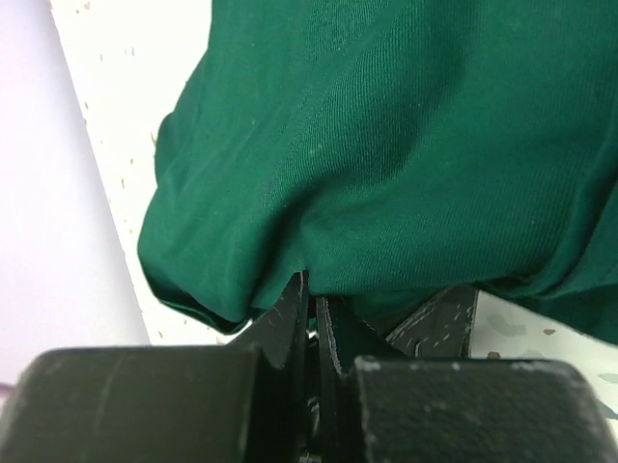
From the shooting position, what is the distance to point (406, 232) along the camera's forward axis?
0.330 feet

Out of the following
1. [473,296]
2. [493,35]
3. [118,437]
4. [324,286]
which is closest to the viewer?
[118,437]

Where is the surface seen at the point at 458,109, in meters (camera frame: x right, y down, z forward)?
(0.036, -0.032, 0.096)

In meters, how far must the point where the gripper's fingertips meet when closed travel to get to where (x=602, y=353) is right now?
0.137

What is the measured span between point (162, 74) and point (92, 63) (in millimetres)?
196

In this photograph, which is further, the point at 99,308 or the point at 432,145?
the point at 99,308

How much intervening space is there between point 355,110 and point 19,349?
626 millimetres

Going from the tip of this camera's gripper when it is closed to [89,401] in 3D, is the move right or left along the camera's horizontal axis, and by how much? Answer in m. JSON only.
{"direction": "left", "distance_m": 0.017}

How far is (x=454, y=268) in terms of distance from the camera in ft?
0.333

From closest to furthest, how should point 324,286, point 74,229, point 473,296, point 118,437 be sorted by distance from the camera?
point 118,437
point 324,286
point 473,296
point 74,229

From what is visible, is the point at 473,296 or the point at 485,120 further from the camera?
the point at 473,296

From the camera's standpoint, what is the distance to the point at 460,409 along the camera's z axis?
0.101ft

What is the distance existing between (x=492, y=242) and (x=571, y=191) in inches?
0.83

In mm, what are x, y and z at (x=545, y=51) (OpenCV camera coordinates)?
(51, -41, 84)

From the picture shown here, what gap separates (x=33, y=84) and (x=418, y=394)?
71.1 cm

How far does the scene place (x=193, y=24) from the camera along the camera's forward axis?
31.8 cm

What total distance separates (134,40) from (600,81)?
44.2 cm

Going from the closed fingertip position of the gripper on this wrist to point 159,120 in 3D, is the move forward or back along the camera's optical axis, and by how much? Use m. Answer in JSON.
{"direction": "forward", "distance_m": 0.252}

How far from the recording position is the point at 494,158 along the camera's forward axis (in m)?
0.093

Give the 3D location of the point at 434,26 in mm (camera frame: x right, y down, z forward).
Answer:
(29, -51, 92)

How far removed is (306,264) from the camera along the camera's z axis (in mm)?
120

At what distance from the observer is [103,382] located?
32mm

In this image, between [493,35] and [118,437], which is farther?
[493,35]

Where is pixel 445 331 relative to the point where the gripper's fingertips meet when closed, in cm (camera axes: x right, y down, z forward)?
(5.6, 2.2, 1.2)

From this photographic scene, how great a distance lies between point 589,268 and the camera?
0.097 m

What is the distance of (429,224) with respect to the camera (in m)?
0.098

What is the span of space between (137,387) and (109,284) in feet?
2.143
